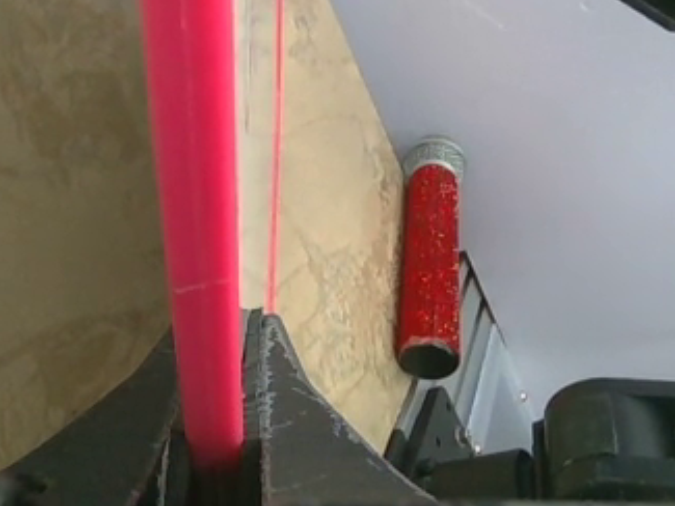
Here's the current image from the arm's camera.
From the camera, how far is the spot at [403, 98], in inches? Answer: The camera is 26.4 inches from the spot at [403, 98].
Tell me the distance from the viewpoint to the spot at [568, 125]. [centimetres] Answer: Estimated at 65.3 centimetres.
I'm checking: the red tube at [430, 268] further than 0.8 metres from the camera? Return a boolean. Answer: false
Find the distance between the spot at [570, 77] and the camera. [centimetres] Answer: The depth is 63.8 centimetres.
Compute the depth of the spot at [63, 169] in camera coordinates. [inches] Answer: It's roughly 11.4 inches from the lens.
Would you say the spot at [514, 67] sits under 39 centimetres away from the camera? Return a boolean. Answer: false
